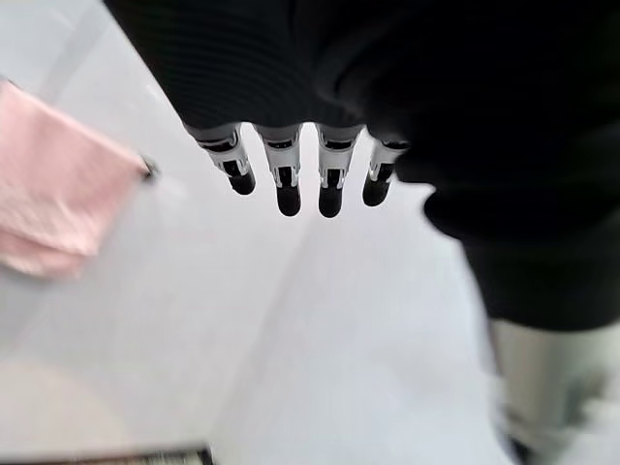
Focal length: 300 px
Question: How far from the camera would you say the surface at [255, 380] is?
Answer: 90.8 cm, roughly.

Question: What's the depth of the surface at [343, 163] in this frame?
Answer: 19.0 cm or so.

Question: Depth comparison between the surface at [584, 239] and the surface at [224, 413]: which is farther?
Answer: Looks like the surface at [224, 413].

